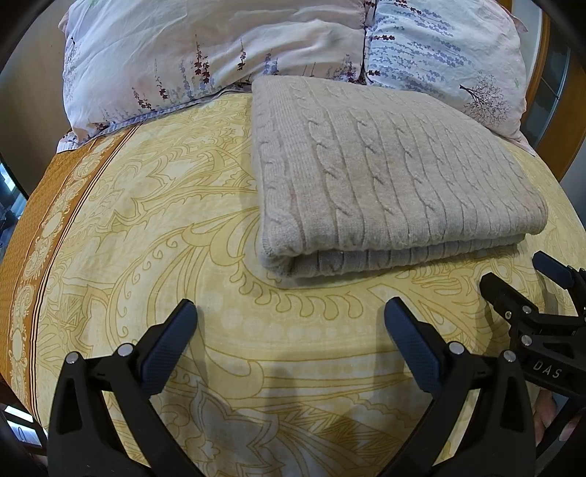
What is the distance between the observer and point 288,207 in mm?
90

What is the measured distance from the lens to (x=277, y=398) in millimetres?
85

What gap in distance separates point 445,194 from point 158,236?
0.182 m

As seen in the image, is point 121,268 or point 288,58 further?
point 288,58

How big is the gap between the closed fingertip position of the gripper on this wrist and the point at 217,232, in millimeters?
62

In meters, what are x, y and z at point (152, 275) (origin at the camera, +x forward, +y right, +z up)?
(0.117, -0.085, -0.022)

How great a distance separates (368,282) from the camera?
0.119 m

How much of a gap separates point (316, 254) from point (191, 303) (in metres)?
0.067

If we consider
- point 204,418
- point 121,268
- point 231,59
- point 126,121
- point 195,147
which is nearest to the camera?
point 204,418

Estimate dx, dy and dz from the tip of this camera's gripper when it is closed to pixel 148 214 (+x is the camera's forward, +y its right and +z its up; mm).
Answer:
(16, -109, 54)

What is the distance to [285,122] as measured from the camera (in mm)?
117

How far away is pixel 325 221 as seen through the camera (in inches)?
3.49

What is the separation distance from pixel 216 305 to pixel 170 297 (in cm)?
2.9

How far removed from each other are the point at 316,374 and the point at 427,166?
132mm

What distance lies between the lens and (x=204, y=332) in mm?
102

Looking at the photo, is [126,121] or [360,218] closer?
[360,218]

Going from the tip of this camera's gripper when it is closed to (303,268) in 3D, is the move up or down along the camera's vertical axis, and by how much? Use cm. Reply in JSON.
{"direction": "up", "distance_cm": 2.1}

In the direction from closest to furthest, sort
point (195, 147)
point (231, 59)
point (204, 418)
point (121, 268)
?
point (204, 418), point (121, 268), point (195, 147), point (231, 59)

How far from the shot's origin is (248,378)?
90 mm

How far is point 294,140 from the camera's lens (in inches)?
4.24

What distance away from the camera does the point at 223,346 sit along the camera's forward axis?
0.099 metres

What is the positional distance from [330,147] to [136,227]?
0.475 ft

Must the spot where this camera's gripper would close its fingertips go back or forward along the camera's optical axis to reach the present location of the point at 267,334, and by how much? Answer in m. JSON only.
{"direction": "back", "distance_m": 0.029}

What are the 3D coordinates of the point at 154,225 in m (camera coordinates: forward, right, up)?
(0.140, -0.099, 0.011)

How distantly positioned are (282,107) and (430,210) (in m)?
0.108

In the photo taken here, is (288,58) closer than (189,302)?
No

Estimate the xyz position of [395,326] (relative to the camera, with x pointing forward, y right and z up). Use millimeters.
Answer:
(92, 49, -41)
